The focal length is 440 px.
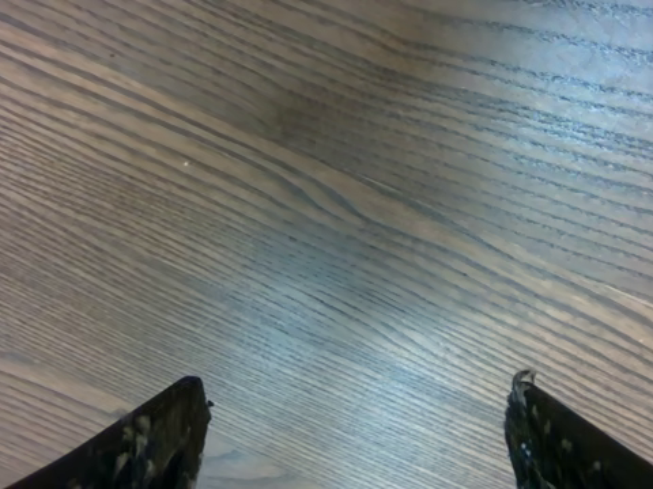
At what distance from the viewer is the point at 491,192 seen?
0.159 m

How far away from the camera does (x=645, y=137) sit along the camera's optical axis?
14.1 centimetres

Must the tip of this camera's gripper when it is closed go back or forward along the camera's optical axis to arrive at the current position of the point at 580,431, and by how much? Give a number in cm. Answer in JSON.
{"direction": "back", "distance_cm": 2.8}

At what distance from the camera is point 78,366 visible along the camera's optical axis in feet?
0.775

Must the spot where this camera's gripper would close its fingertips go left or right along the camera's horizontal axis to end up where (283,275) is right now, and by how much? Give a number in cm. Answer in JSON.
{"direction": "left", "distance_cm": 2.4}

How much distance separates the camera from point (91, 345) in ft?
0.751

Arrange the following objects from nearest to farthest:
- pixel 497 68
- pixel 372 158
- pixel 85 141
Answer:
pixel 497 68
pixel 372 158
pixel 85 141

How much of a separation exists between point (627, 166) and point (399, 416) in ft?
0.467

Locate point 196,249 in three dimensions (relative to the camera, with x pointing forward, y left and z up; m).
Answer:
(0.195, 0.055, -0.002)

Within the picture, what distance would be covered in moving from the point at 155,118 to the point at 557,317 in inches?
6.98

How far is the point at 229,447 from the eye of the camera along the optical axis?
237 mm

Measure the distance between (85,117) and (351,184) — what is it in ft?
0.363

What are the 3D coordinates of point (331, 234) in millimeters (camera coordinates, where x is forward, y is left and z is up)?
(179, -2, 4)

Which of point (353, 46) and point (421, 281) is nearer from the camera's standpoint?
point (353, 46)

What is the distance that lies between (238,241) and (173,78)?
0.067 meters

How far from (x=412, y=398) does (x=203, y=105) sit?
15.3cm

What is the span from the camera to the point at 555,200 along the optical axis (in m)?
0.155

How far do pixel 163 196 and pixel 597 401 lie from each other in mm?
204

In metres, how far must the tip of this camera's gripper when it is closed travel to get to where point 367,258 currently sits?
0.090

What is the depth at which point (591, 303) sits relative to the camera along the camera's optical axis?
0.544 feet

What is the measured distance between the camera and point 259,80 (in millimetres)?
163

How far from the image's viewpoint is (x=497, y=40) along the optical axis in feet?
0.463

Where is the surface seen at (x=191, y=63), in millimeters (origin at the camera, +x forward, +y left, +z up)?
(166, 49, 67)

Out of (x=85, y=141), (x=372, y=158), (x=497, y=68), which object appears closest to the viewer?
(x=497, y=68)

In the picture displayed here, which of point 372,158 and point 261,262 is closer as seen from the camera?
point 372,158

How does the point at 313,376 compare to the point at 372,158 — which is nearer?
the point at 372,158

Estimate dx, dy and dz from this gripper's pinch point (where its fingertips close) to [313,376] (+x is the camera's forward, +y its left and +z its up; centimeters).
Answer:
(11.2, 1.2, -2.8)
